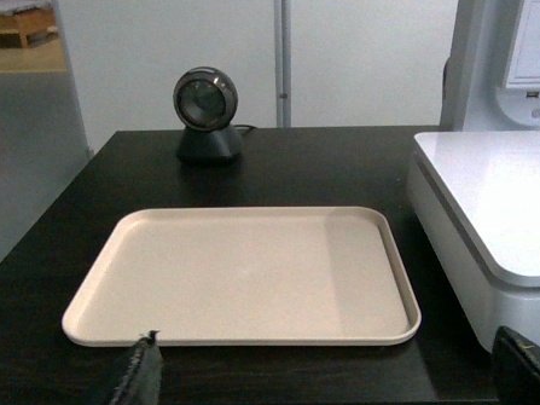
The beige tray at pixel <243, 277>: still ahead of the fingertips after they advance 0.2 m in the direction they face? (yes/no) yes
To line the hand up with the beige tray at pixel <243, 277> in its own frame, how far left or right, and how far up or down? The gripper should go 0.043 m to the left and 0.214 m down.
